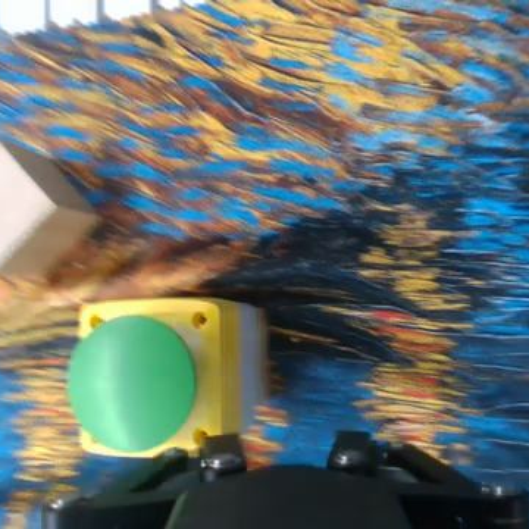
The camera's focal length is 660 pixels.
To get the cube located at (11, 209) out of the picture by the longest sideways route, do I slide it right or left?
right
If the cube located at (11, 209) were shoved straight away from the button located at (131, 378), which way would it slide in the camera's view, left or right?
left
